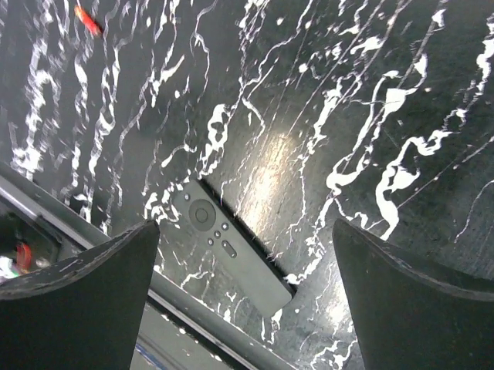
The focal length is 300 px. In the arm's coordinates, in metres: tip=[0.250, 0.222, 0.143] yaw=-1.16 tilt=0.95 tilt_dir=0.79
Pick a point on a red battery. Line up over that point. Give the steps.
Red battery: at (87, 19)
Spot straight below the gripper: (316, 207)
Error right in the image ≈ -0.270 m
Error up in the image ≈ 0.219 m
Image right, in the arm's axes = (cos(yaw), sin(yaw)) = (cos(-1.16), sin(-1.16)) = (0.399, -0.917)
Image up, in the arm's axes = (-sin(yaw), cos(yaw)) = (0.917, 0.399)
Move = error right * image right + error up * image up = -0.270 * (0.399, -0.917) + 0.219 * (0.917, 0.399) = (0.093, 0.335) m
Target = tip + move = (0.250, 0.222) + (0.093, 0.335) = (0.343, 0.557) m
Length of the move = sqrt(0.093^2 + 0.335^2) = 0.348 m
Lined up before the move (within 0.02 m)? 0.348 >= 0.02, so no
